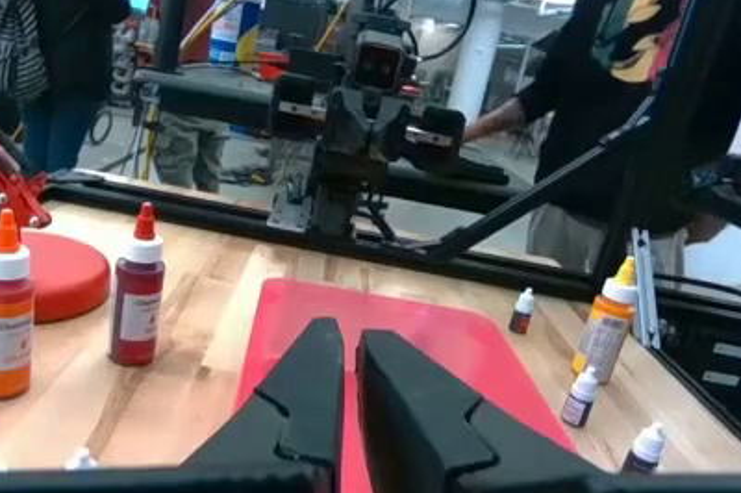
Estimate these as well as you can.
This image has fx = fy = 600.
Q1. can u tell if the red tray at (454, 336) is left or right of gripper
A1. Right.

Q2. can u tell if the dark red-capped bottle at (141, 264) is left or right of gripper
A2. Left.

Q3. can u tell if the orange bottle at (2, 303) is left or right of gripper
A3. Left.

